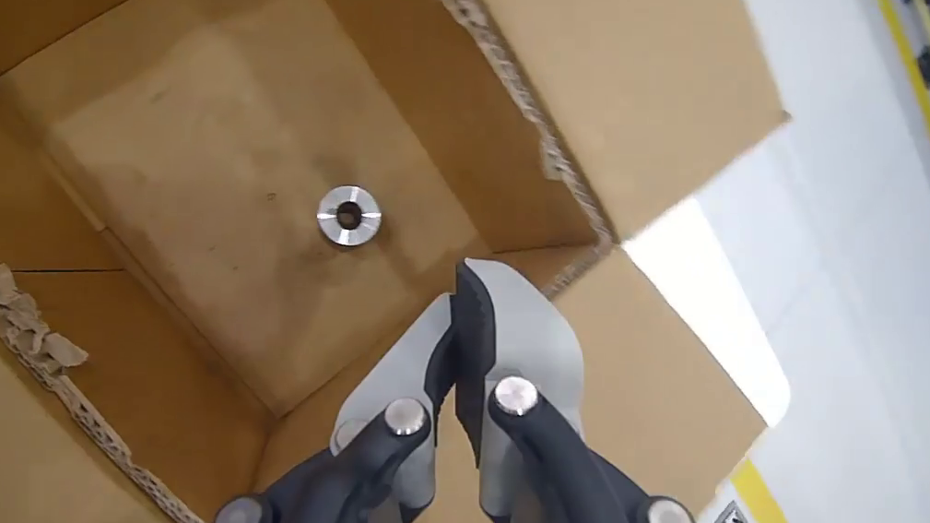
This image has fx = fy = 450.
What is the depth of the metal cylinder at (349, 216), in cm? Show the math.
True size ≈ 4.5 cm
Edge pixels: (326, 193), (371, 238)
Size in the image = √((371 − 326)² + (238 − 193)²) = 64 px
Distance from the camera = focal length × true size ÷ size in the image = 450 × 4.5 ÷ 64 = 31.6 cm
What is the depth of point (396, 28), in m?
0.269
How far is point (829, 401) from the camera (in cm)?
149.8
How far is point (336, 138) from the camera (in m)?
0.330
